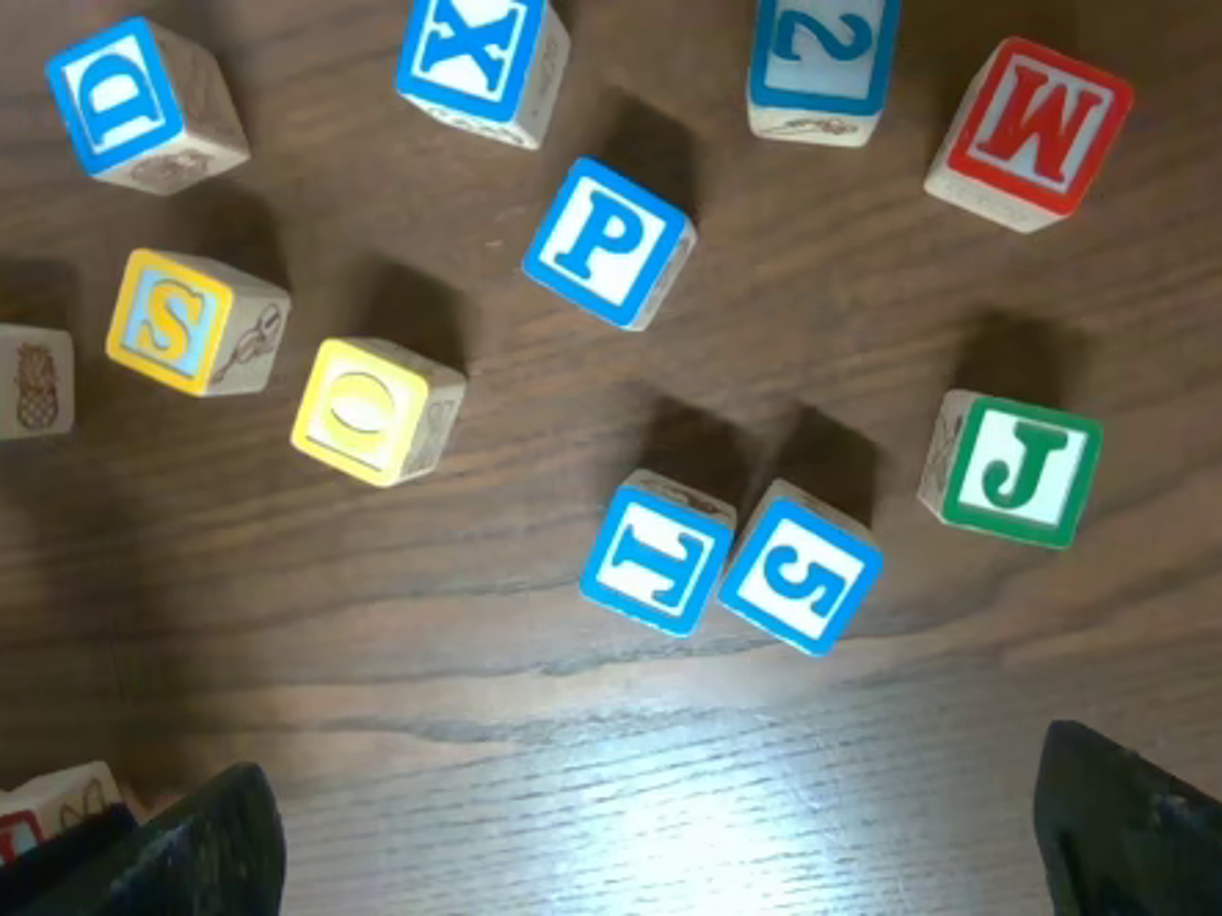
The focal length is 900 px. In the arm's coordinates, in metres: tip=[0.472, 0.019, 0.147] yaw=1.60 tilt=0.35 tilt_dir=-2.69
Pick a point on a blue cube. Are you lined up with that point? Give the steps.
Blue cube: pixel (613, 246)
Spot straight below the gripper: (709, 583)
Error right in the image ≈ -0.024 m
Error up in the image ≈ 0.079 m
Image right, in the arm's axes = (cos(yaw), sin(yaw)) = (cos(1.60), sin(1.60)) = (-0.029, 1.000)
Image up, in the arm's axes = (-sin(yaw), cos(yaw)) = (-1.000, -0.029)
Move = error right · image right + error up · image up = -0.024 · (-0.029, 1.000) + 0.079 · (-1.000, -0.029) = (-0.078, -0.026) m
Goal = tip + move = (0.472, 0.019) + (-0.078, -0.026) = (0.394, -0.007) m
Length of the move = √((-0.078)² + (-0.026)²) = 0.082 m
Lined up (within 0.02 m)? 0.082 ≥ 0.02, so no
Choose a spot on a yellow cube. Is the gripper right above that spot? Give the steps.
Yellow cube: pixel (202, 315)
Spot straight below the gripper: (709, 583)
Error right in the image ≈ -0.129 m
Error up in the image ≈ 0.064 m
Image right, in the arm's axes = (cos(yaw), sin(yaw)) = (cos(1.60), sin(1.60)) = (-0.029, 1.000)
Image up, in the arm's axes = (-sin(yaw), cos(yaw)) = (-1.000, -0.029)
Move = error right · image right + error up · image up = -0.129 · (-0.029, 1.000) + 0.064 · (-1.000, -0.029) = (-0.060, -0.131) m
Goal = tip + move = (0.472, 0.019) + (-0.060, -0.131) = (0.412, -0.112) m
Length of the move = √((-0.060)² + (-0.131)²) = 0.144 m
Lined up (within 0.02 m)? 0.144 ≥ 0.02, so no
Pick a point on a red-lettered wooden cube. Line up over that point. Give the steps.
Red-lettered wooden cube: pixel (1046, 108)
Spot straight below the gripper: (709, 583)
Error right in the image ≈ 0.070 m
Error up in the image ≈ 0.106 m
Image right, in the arm's axes = (cos(yaw), sin(yaw)) = (cos(1.60), sin(1.60)) = (-0.029, 1.000)
Image up, in the arm's axes = (-sin(yaw), cos(yaw)) = (-1.000, -0.029)
Move = error right · image right + error up · image up = 0.070 · (-0.029, 1.000) + 0.106 · (-1.000, -0.029) = (-0.108, 0.067) m
Goal = tip + move = (0.472, 0.019) + (-0.108, 0.067) = (0.364, 0.086) m
Length of the move = √((-0.108)² + 0.067²) = 0.127 m
Already lined up (within 0.02 m)? 0.127 ≥ 0.02, so no
